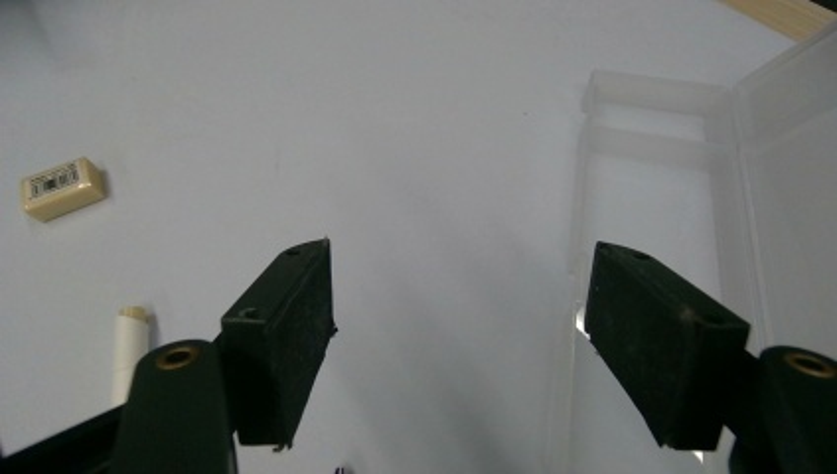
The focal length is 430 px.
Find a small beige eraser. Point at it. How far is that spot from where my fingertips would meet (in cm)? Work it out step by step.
Where the fingertips would meet: pixel (451, 261), depth ≈ 11.2 cm
Small beige eraser: pixel (66, 188), depth ≈ 21.8 cm
Forward = object depth − fingertip depth = 21.8 − 11.2 = 10.6 cm
Right of the fingertips ≈ -18.9 cm
Down from the fingertips ≈ -3.1 cm
Distance = √(forward² + right² + down²) = √(10.6² + (-18.9)² + (-3.1)²) = 21.9 cm
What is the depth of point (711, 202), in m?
0.214
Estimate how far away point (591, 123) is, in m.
0.242
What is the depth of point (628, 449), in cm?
16.2
